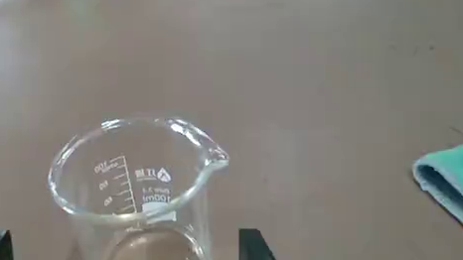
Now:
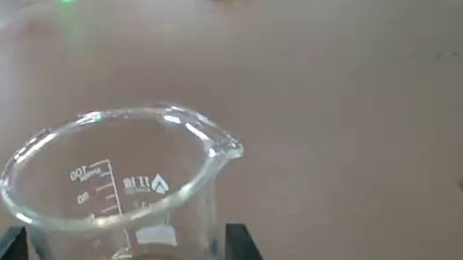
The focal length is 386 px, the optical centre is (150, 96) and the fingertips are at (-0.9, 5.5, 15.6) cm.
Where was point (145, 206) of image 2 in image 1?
[152, 191]
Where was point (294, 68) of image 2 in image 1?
[287, 56]
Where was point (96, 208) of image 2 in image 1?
[114, 193]
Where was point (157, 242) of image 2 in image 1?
[161, 220]
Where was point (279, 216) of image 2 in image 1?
[266, 199]
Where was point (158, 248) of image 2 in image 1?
[162, 224]
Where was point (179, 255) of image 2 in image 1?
[178, 229]
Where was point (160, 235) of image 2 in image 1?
[164, 216]
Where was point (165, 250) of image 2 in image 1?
[167, 225]
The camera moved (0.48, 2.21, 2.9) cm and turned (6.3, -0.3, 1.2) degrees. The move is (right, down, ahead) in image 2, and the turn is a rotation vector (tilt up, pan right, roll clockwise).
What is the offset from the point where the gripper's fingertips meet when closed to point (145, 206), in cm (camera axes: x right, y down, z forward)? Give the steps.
Match in image 1: (152, 191)
Lens distortion: small
Corrected for the turn = (152, 191) rotated by (-6.3, 0.3, -1.2) degrees = (157, 237)
Shift in y = 237 - 206 = 31 px
Pixels from centre = 237 - 96 = 141 px
Depth = (focal length * move down - pixels from centre * move ahead) / shift = (386 * 2.21 - 141 * 2.9) / 31 = (853.06 - 408.9) / 31 = 444.16 / 31 = 14.3 cm
Right of the camera = (x - centre x) * depth / focal length = (145 - 150) * 14.3 / 386 = -0.2 cm
Down from the camera = (y - centre y) * depth / focal length = (206 - 96) * 14.3 / 386 = 4.1 cm
From the fingertips = (right, down, depth) - fingertips = (-0.2, 4.1, 14.3) - (-0.9, 5.5, 15.6) = (0.7, -1.4, -1.3) cm
Between the fingers? maybe
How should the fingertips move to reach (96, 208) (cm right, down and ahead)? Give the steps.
Match in image 1: (114, 193)
Lens distortion: small
Corrected for the turn = (114, 193) rotated by (-6.3, 0.3, -1.2) degrees = (117, 240)
Shift in y = 240 - 208 = 32 px
Pixels from centre = 240 - 96 = 144 px
Depth = (focal length * move down - pixels from centre * move ahead) / shift = (386 * 2.21 - 144 * 2.9) / 32 = (853.06 - 417.6) / 32 = 435.46 / 32 = 13.6 cm
Right of the camera = (x - centre x) * depth / focal length = (96 - 150) * 13.6 / 386 = -1.9 cm
Down from the camera = (y - centre y) * depth / focal length = (208 - 96) * 13.6 / 386 = 3.9 cm
From the fingertips = (right, down, depth) - fingertips = (-1.9, 3.9, 13.6) - (-0.9, 5.5, 15.6) = (-1.0, -1.6, -2.0) cm
Between the fingers? maybe
